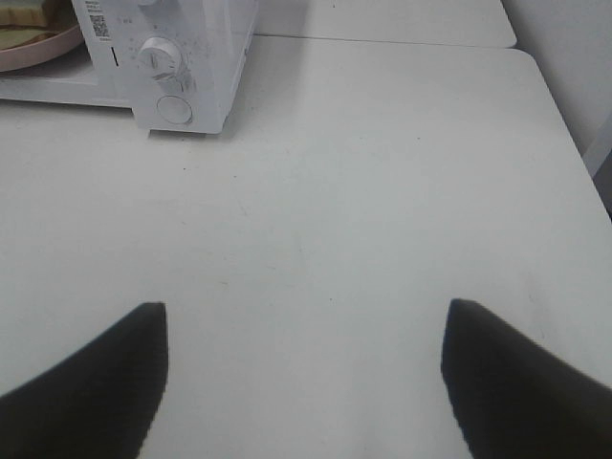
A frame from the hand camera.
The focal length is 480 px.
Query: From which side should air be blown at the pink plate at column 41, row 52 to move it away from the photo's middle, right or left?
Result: right
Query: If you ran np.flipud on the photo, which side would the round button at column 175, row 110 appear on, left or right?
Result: left
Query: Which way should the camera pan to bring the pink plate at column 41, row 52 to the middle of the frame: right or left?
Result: left
